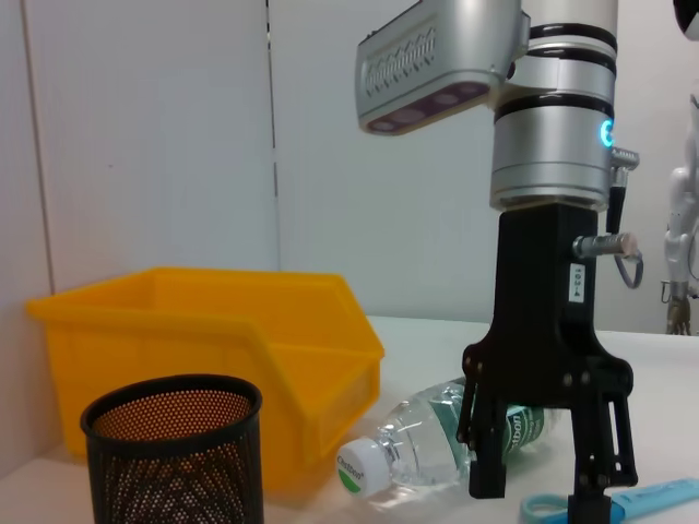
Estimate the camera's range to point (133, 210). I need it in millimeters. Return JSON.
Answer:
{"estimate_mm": 599}
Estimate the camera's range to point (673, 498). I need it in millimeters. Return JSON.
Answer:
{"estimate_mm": 403}
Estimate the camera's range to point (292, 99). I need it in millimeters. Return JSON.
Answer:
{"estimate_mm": 850}
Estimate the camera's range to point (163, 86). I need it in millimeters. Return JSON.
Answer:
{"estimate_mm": 636}
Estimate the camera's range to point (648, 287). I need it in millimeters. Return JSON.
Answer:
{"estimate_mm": 2227}
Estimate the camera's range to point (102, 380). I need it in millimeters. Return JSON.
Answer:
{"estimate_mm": 468}
